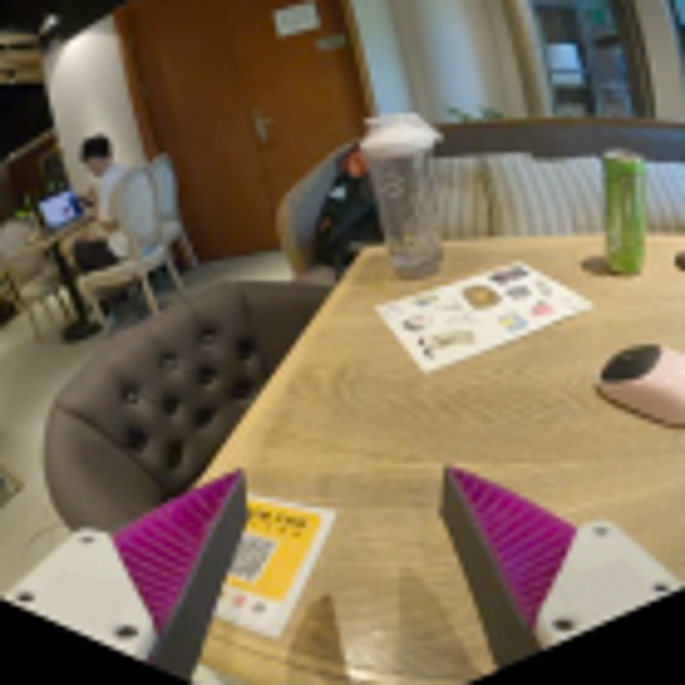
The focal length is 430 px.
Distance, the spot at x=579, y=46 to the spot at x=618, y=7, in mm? 549 millimeters
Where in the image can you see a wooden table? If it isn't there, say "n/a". x=519, y=426
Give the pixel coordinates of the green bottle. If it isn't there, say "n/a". x=623, y=209
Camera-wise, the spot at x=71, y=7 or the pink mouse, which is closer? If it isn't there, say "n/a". the pink mouse
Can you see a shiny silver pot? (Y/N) N
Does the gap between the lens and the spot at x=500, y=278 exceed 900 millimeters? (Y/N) N
